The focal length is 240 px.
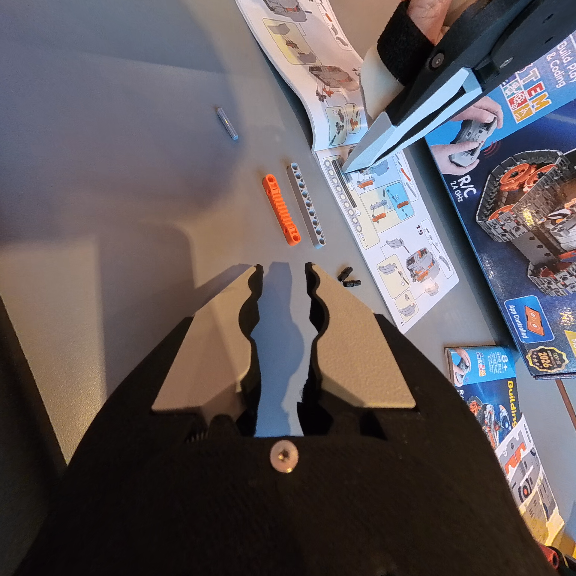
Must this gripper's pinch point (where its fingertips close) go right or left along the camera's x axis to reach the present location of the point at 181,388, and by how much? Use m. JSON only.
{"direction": "left", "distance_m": 0.028}

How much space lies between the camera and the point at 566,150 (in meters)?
0.215

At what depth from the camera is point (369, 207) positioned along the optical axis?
23.0cm

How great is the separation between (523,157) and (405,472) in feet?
1.038

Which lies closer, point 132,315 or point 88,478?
point 88,478

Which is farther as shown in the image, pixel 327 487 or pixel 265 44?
pixel 265 44

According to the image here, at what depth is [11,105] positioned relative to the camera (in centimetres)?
12.6

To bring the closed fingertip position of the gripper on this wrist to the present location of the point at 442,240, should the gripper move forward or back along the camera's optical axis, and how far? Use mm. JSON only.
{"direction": "forward", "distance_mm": 136}

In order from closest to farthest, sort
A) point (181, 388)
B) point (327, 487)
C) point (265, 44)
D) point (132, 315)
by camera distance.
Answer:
1. point (327, 487)
2. point (181, 388)
3. point (132, 315)
4. point (265, 44)

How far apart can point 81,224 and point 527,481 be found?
47.1 cm

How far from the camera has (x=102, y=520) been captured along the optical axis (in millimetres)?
42

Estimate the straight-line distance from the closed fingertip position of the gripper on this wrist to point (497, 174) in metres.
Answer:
0.252

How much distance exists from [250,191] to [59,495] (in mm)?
176

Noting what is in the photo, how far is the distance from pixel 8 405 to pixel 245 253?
132 millimetres

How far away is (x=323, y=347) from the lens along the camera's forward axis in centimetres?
8.0

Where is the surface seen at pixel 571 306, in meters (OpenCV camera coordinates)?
(0.281, 0.018, 0.240)

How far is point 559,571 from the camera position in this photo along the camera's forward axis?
13.1cm

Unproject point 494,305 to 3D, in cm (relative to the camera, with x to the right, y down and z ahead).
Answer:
(26.6, 2.3, 31.2)

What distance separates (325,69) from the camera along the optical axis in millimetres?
231

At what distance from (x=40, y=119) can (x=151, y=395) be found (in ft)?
0.549

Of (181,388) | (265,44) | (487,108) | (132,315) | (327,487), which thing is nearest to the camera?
(327,487)

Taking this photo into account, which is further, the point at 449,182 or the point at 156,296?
the point at 449,182

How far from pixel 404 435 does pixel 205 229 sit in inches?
5.97

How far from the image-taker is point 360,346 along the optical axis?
0.266 feet

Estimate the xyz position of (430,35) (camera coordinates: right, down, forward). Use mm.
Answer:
(83, -147, 141)

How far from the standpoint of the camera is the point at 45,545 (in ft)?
0.138

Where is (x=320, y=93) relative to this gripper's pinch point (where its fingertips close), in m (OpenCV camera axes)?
(0.030, -0.159, 0.060)
